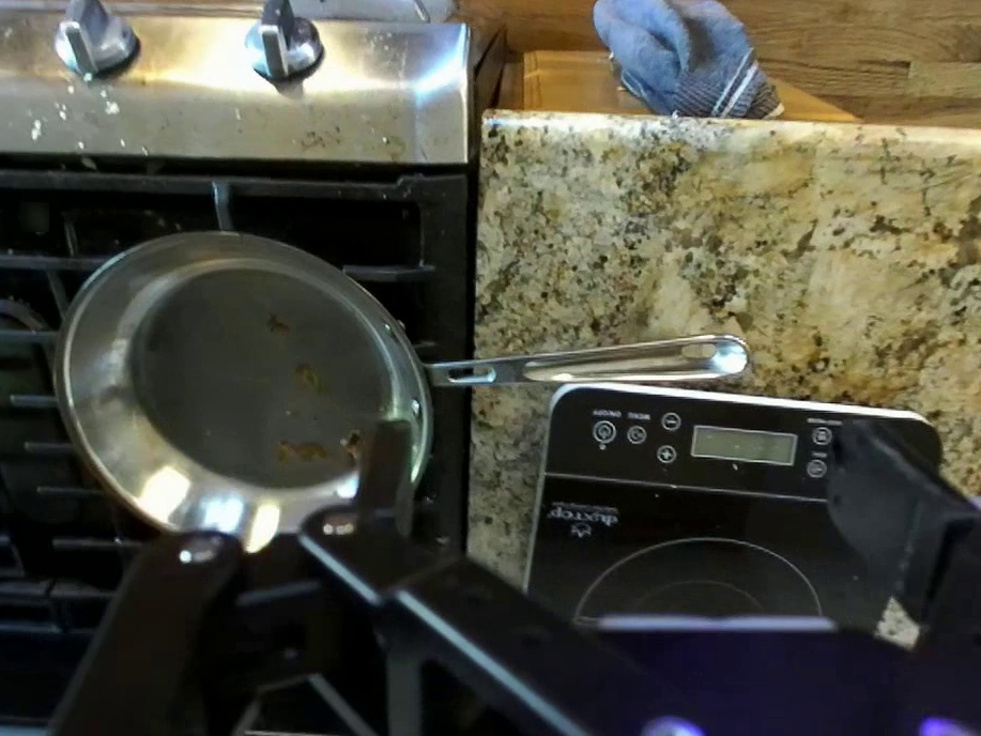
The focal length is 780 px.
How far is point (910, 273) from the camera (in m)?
0.567
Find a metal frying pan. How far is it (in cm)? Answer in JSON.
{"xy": [235, 356], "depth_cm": 58.1}
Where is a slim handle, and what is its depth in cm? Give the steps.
Pixel: (706, 356)
Edges: (430, 385), (749, 353)
Size in the image = √((749 − 430)² + (385 − 353)²) = 321 px
Physical size ≈ 21.3 cm
Depth = focal length × physical size / size in the image = 780 × 21.3 / 321 = 51.8 cm
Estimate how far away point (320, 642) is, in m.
0.116
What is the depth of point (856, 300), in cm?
57.8
